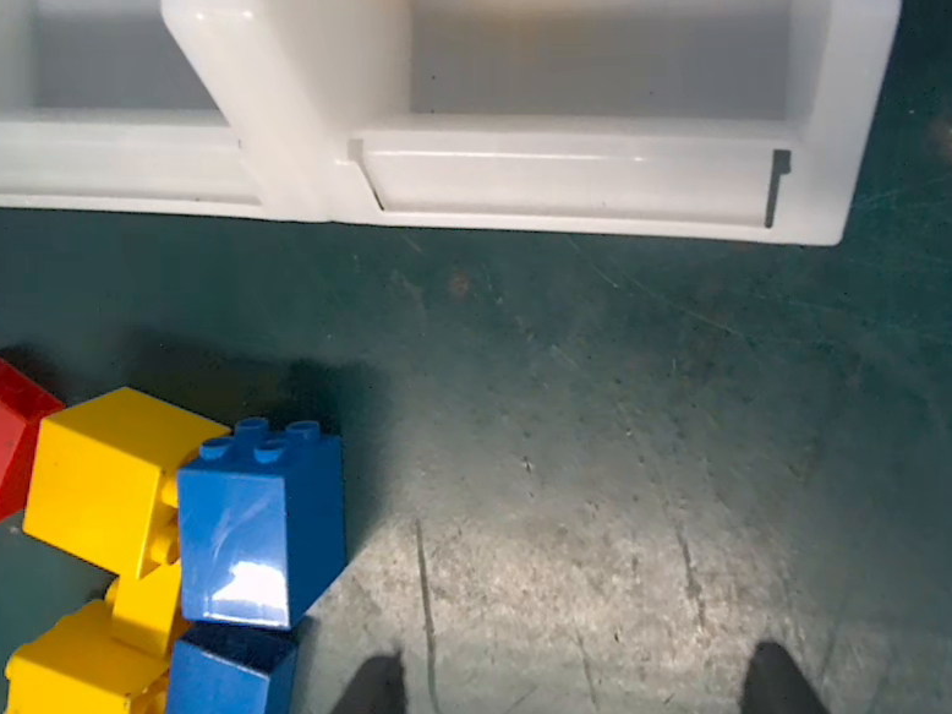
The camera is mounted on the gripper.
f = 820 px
Measured across, the blue lego at (262, 514) comes to 4.2 centimeters.
Measured across, the yellow lego at (115, 448) comes to 4.1 centimeters.
The blue brick at (229, 668) is at a depth of 23.7 centimeters.
Looking through the camera, the yellow lego at (115, 448) is about 22.1 centimeters away.
